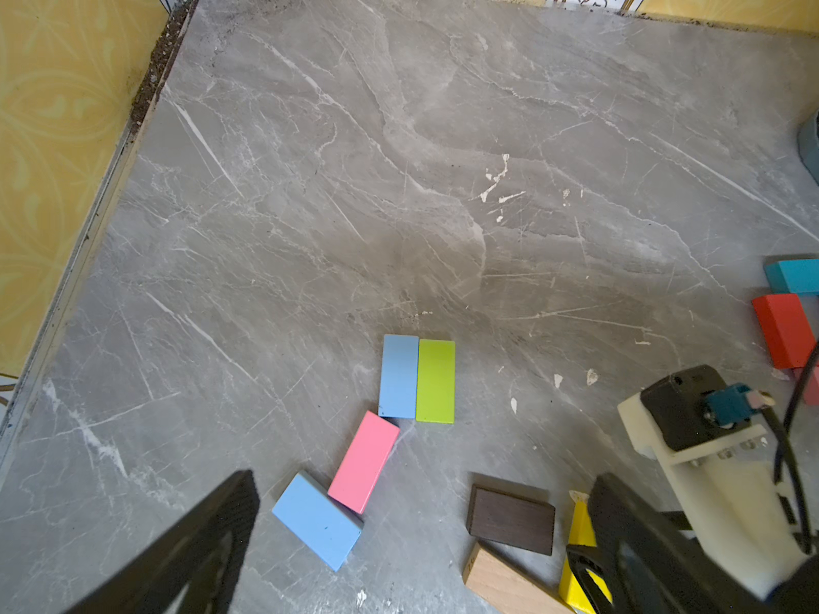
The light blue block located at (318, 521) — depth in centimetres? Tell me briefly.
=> Somewhere near 24.1 cm.
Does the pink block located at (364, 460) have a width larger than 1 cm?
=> yep
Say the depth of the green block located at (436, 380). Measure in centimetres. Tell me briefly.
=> The camera is 27.2 cm from the green block located at (436, 380).
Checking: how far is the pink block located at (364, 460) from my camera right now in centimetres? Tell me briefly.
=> The depth is 25.3 cm.
